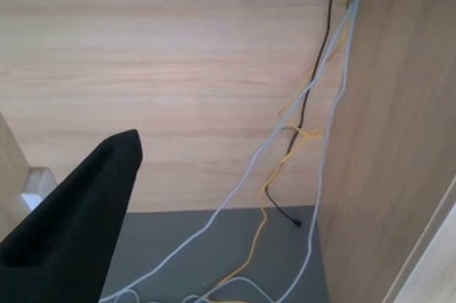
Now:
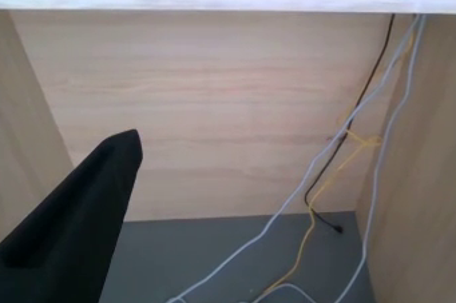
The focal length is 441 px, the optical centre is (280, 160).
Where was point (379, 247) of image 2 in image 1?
[329, 241]
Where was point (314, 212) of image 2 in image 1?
[275, 207]
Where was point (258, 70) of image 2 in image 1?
[199, 62]
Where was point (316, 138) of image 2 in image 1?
[266, 131]
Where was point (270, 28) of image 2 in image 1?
[206, 20]
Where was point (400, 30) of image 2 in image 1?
[336, 21]
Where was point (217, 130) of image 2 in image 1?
[165, 122]
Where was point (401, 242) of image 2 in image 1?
[345, 235]
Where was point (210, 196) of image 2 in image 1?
[166, 190]
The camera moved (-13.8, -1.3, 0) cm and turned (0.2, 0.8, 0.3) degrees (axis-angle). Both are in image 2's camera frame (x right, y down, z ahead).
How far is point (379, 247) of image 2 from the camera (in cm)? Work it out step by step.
Same point in image 1: (329, 241)
Lens distortion: small
With the camera's turn undone = (329, 241) rotated by (-0.2, -0.8, -0.3) degrees = (323, 242)
Shift in x = 323 − 379 = -56 px
Pixels from centre = 323 − 280 = 43 px
Depth = (focal length × move right − pixels from centre × move ahead) ÷ shift = (441 × (-13.8) − 43 × 0) ÷ (-56) = (-6085.8 − 0) ÷ (-56) = -6085.8 ÷ (-56) = 108.7 cm
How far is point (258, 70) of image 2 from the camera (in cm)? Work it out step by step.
Same point in image 1: (199, 62)
Lens distortion: small
With the camera's turn undone = (199, 62) rotated by (-0.2, -0.8, -0.3) degrees = (192, 64)
Shift in x = 192 − 258 = -66 px
Pixels from centre = 192 − 280 = -88 px
Depth = (focal length × move right − pixels from centre × move ahead) ÷ shift = (441 × (-13.8) − (-88) × 0) ÷ (-66) = (-6085.8 − 0) ÷ (-66) = -6085.8 ÷ (-66) = 92.2 cm
